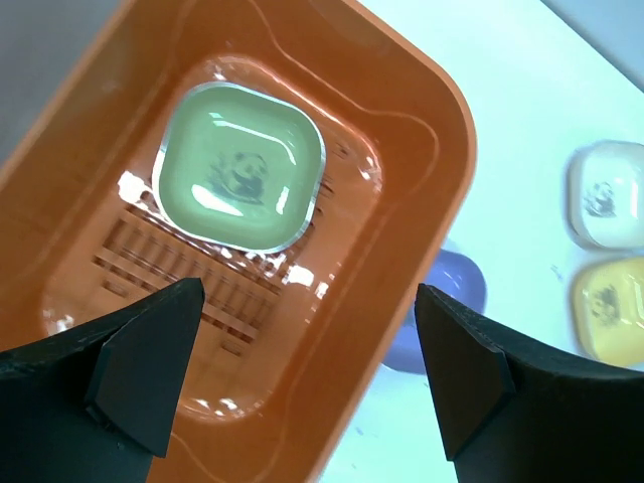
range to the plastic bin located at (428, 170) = 36.0 cm
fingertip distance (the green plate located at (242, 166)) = 26.3 cm
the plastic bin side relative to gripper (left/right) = right
